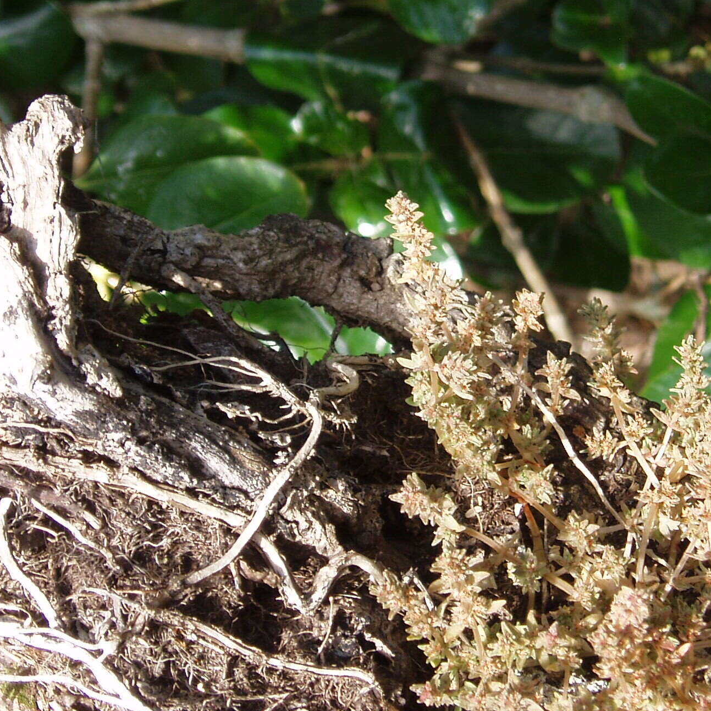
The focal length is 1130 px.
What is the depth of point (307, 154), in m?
0.37
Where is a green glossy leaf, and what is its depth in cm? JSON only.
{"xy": [156, 156], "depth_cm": 32.8}
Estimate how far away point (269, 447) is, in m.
0.22
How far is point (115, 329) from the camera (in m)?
0.22
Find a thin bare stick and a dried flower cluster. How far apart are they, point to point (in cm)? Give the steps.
Thin bare stick: pixel (513, 237), depth ~ 39.3 cm
Dried flower cluster: pixel (686, 566), depth ~ 22.4 cm
Offset in the image plane ~ 9.8 cm
Depth offset = 39.3 - 22.4 = 16.9 cm
Straight-line distance = sqrt(offset in the image plane**2 + depth offset**2) = sqrt(9.8**2 + 16.9**2) = 19.5 cm
